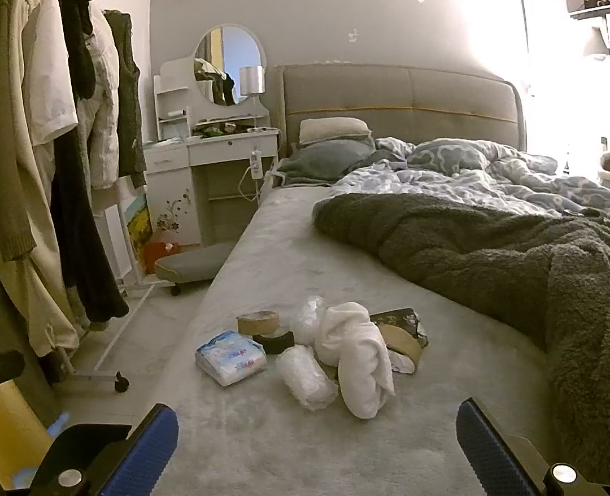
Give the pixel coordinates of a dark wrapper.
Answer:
[402,321]

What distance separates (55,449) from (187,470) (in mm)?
388

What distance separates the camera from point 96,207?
4.097ft

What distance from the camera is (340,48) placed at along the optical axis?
6.034 ft

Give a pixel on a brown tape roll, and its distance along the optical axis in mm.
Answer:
[257, 323], 369 mm

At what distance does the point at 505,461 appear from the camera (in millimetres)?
65

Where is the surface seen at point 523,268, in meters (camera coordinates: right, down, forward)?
(0.248, 0.015, 0.339)

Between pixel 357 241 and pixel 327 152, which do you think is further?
pixel 327 152

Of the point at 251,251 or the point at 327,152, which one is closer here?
the point at 251,251

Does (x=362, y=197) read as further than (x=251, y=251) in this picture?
No

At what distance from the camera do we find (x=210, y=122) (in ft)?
6.262

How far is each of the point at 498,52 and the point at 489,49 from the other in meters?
0.066

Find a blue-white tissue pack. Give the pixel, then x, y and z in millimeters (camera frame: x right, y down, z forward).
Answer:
[231, 357], at (-74, 107, 327)

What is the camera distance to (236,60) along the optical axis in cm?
185.1

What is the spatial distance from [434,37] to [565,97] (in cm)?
102.8

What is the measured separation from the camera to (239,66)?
6.119 feet

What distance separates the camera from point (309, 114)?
5.910ft

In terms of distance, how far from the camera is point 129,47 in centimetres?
99.8

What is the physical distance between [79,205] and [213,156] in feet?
3.675

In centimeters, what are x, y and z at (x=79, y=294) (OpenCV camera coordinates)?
(-58.5, 9.6, 75.8)
